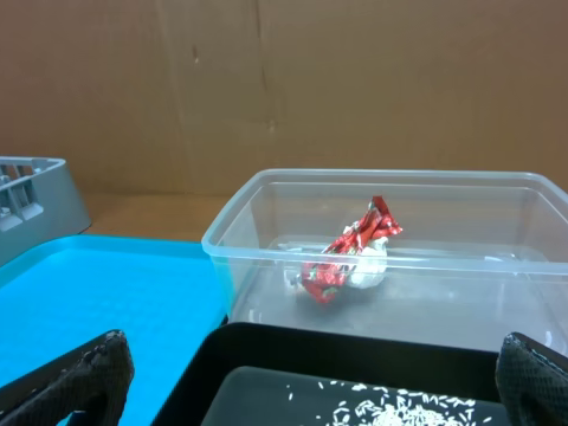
Operator: lateral delta fingertips to the snack wrapper
I need it in cm.
Robot: Right by 4.7 cm.
Operator: After a 20 cm push forward along its pointing axis, is the end effector still shy of the snack wrapper? Yes or no?
Robot: Yes.
